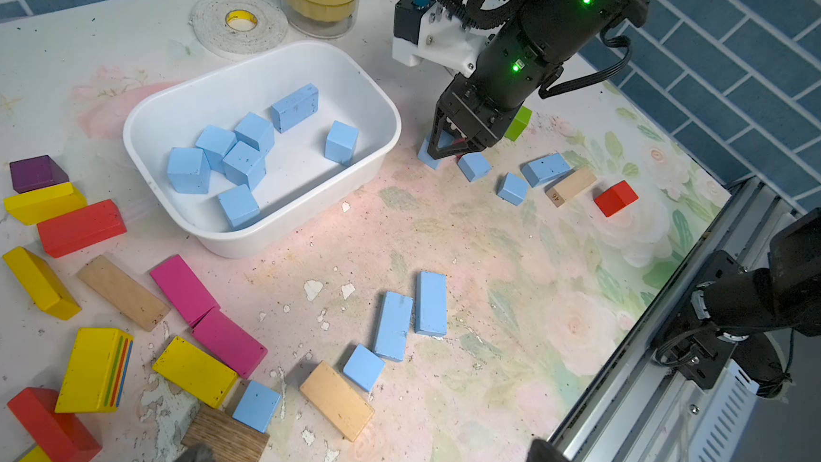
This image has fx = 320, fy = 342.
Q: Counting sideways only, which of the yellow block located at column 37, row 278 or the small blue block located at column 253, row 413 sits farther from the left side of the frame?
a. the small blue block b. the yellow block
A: a
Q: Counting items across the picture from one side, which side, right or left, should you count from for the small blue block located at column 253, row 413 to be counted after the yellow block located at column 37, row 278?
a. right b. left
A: b
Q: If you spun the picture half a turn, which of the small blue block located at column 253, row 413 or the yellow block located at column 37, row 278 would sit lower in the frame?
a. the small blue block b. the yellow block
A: b
